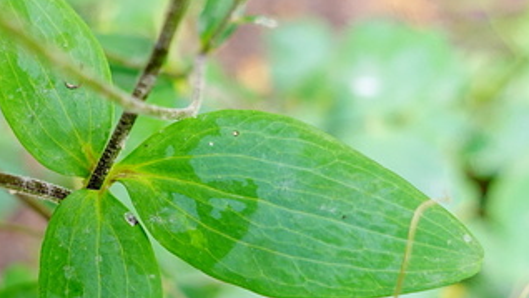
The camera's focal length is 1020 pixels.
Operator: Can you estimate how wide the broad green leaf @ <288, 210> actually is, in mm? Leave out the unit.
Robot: 21
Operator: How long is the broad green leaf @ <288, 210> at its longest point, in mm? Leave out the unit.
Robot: 45
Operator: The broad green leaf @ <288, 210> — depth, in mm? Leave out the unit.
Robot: 124
